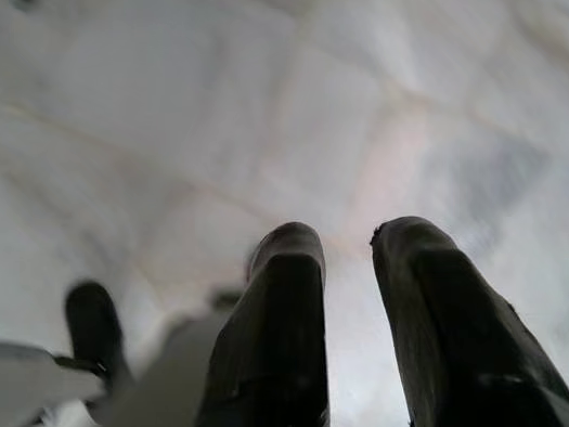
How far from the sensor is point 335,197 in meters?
0.666

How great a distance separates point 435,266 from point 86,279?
0.679 metres

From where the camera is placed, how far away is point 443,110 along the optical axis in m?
0.648

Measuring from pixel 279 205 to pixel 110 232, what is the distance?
258 millimetres

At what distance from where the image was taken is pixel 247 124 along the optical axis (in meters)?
0.643

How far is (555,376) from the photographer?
0.063 metres

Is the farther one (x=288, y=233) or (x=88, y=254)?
(x=88, y=254)

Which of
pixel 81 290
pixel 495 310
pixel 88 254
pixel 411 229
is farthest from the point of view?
pixel 88 254

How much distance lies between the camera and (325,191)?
66.5 cm

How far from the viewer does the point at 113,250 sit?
26.13 inches

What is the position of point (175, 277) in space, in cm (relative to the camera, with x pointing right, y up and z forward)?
(-16.3, -9.5, 65.8)

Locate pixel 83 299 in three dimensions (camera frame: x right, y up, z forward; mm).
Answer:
(-260, -111, 573)

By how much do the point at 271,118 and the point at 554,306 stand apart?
1.700ft

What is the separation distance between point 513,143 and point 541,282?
0.713 feet

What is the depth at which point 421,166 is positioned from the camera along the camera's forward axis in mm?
647

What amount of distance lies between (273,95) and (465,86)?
290 millimetres

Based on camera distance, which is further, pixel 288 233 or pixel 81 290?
pixel 81 290

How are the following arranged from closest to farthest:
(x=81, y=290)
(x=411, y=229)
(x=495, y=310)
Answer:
(x=495, y=310) → (x=411, y=229) → (x=81, y=290)

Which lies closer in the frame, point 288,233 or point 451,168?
point 288,233

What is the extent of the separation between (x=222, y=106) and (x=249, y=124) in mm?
49

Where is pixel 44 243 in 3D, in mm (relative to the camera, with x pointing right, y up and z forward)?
(-362, -45, 666)

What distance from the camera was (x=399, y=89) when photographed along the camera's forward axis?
2.119 ft

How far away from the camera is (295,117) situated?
2.105ft
